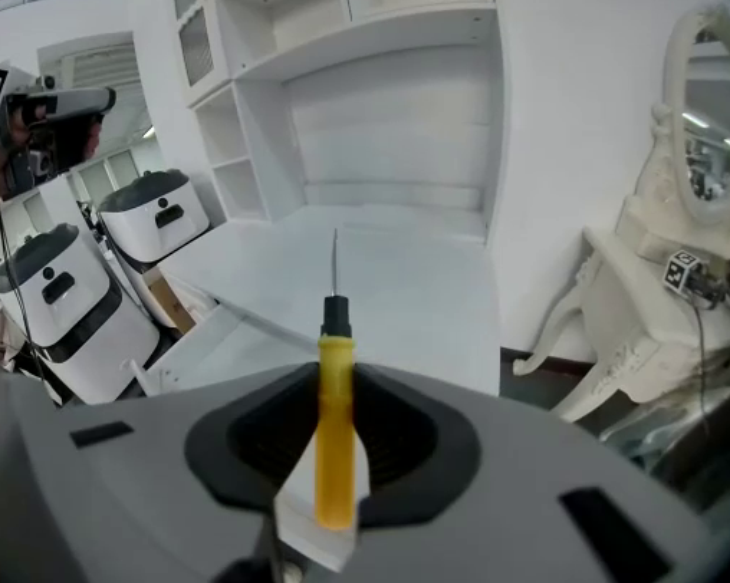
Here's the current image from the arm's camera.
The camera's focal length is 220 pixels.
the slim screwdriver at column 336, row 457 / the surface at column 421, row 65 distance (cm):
82.2
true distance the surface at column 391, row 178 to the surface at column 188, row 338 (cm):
77.9
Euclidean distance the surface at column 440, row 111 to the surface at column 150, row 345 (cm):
193.1
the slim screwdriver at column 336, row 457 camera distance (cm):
10.2
